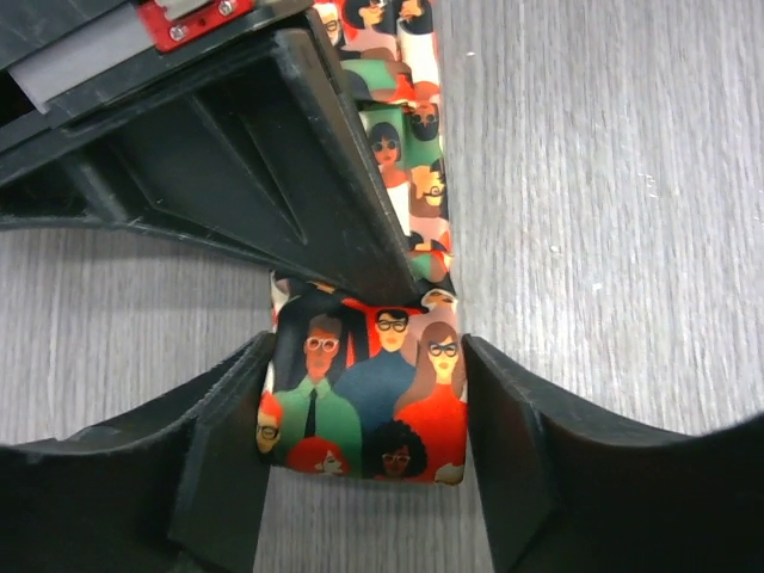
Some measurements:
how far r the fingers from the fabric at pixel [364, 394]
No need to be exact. 3 cm.
